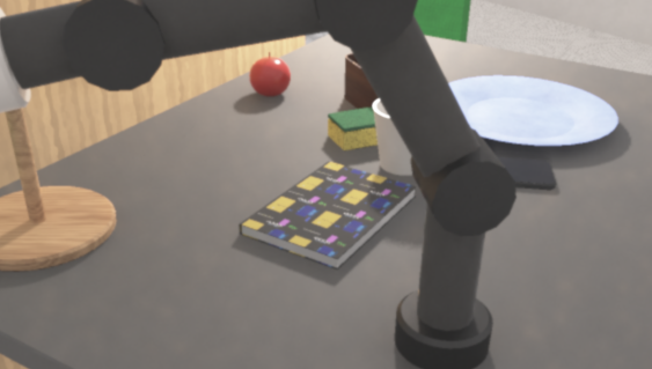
Looking through the camera, the book @ x=329, y=214 is about 77.4 cm away.
The distance of the book @ x=329, y=214 from the plate @ x=533, y=110 is about 45.4 cm.
As for the spot at pixel x=279, y=251 and the sponge @ x=352, y=128, the farther away is the sponge @ x=352, y=128.
The camera sees the plate @ x=533, y=110 at a depth of 107.3 cm.
The spot at pixel x=584, y=97 has a depth from the camera of 108.8 cm.
The camera is separated from the spot at pixel x=566, y=73 by 123.6 cm.
Of the spot at pixel x=518, y=132 and the spot at pixel x=395, y=190, the more distant from the viewpoint is the spot at pixel x=518, y=132.
The spot at pixel x=313, y=49 lies at roughly 133.7 cm from the camera.
